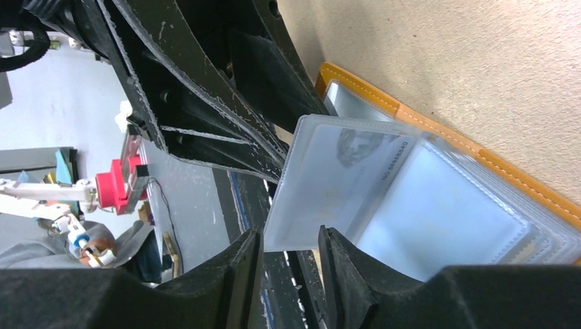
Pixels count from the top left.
How much do the fingers need to go left or right to get in line with the silvery credit card at (x=357, y=147)? A rough figure will do. Answer: 30 mm right.
What's the remaining forward stroke to the silvery credit card at (x=357, y=147)? A rough figure will do. Answer: 18 mm.
